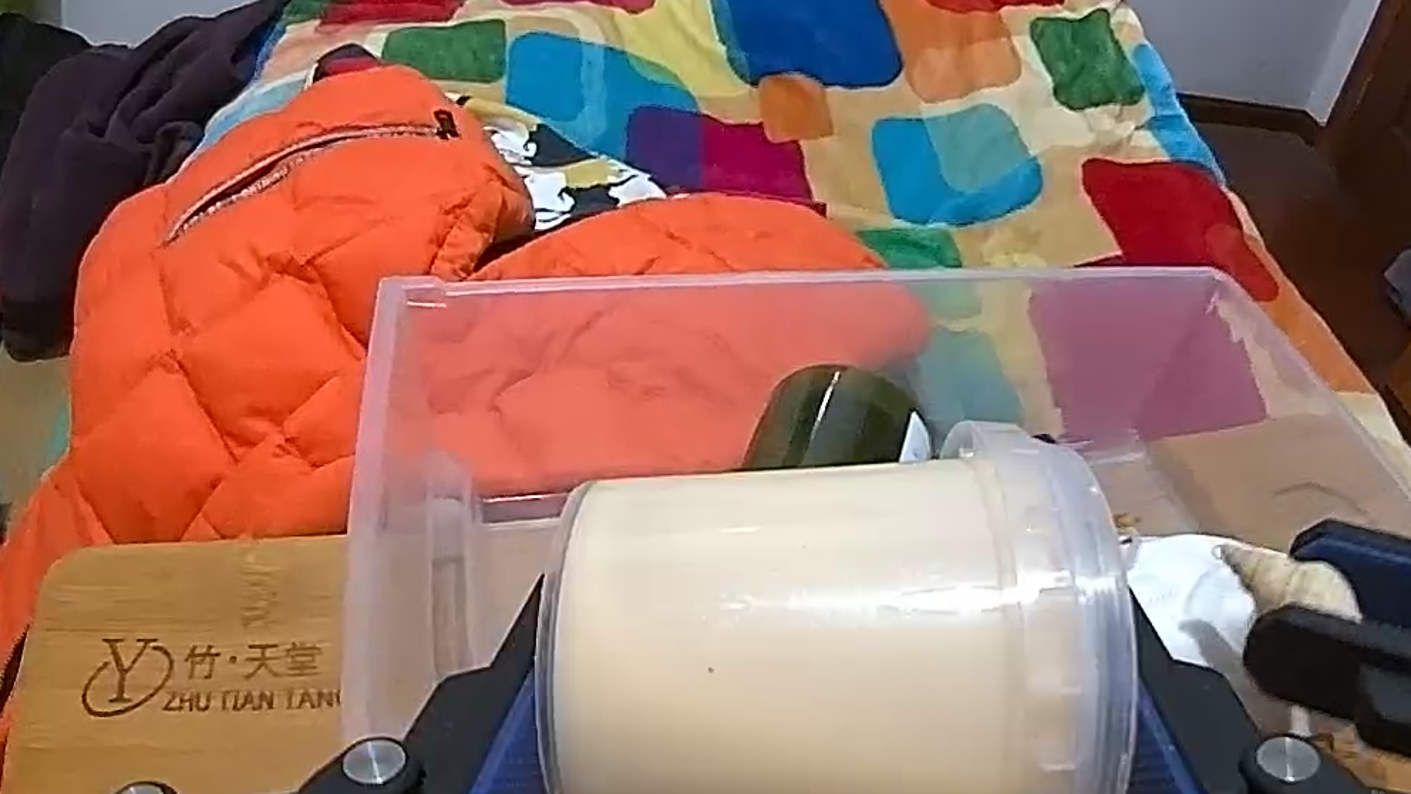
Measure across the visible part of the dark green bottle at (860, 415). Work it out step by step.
Real size ≈ 3.5 cm
Edges: (759, 420), (918, 413)
Size in pixels = sqrt((918 - 759)^2 + (420 - 413)^2) = 159 px
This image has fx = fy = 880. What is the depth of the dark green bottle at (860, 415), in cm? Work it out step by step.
Depth = focal length * real size / size in pixels = 880 * 3.5 / 159 = 19.4 cm
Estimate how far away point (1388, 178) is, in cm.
197.3
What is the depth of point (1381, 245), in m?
1.899
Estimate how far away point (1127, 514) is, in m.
0.287
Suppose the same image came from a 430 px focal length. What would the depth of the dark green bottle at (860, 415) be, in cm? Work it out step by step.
Depth = focal length * real size / size in pixels = 430 * 3.5 / 159 = 9.5 cm
